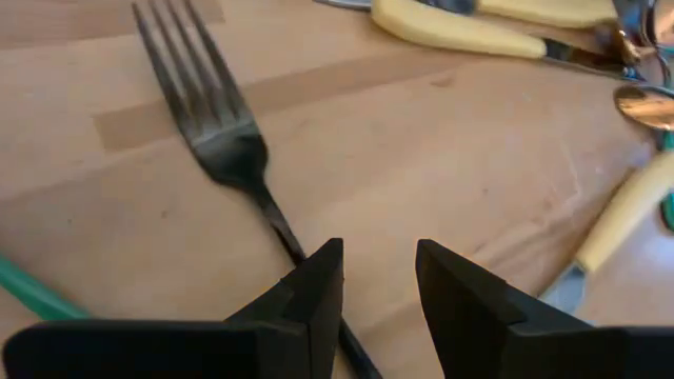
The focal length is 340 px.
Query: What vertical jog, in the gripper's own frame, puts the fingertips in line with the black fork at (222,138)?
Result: up 1.2 inches
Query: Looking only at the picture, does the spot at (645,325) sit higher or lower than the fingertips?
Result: lower
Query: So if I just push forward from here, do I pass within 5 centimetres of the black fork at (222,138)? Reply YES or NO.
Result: NO
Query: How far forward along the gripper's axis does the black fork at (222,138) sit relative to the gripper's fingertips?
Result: about 1.5 inches
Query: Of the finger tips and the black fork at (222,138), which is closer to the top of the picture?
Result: the black fork at (222,138)
